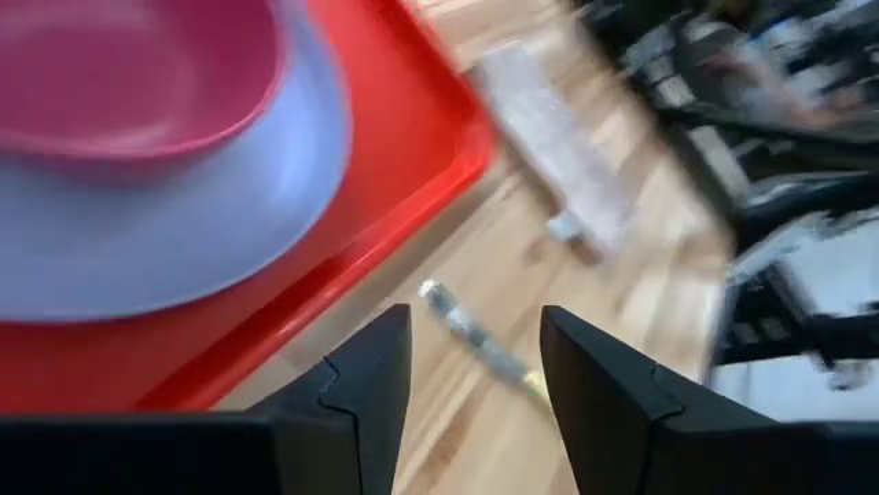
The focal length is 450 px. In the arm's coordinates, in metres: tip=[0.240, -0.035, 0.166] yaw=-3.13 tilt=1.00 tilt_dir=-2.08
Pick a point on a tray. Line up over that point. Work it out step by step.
Tray: pixel (162, 359)
Where the gripper would land: (261, 407)
Error right in the image ≈ -0.050 m
Error up in the image ≈ 0.018 m
Image right, in the arm's axes = (cos(yaw), sin(yaw)) = (cos(-3.13), sin(-3.13)) = (-1.000, -0.012)
Image up, in the arm's axes = (-sin(yaw), cos(yaw)) = (0.012, -1.000)
Move = error right · image right + error up · image up = -0.050 · (-1.000, -0.012) + 0.018 · (0.012, -1.000) = (0.050, -0.017) m
Goal = tip + move = (0.240, -0.035) + (0.050, -0.017) = (0.290, -0.052) m
Distance to move = √(0.050² + (-0.017)²) = 0.053 m
Lined up already (within 0.02 m)? 0.053 ≥ 0.02, so no
